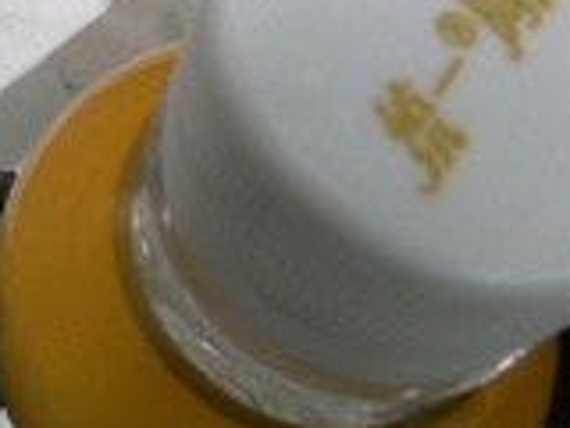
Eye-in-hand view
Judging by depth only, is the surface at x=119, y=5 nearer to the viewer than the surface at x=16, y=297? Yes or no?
no

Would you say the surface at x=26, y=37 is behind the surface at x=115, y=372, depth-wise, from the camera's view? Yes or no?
yes

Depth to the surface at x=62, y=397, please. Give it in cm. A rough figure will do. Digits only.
7

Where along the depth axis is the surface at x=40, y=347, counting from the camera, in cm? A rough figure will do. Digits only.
7

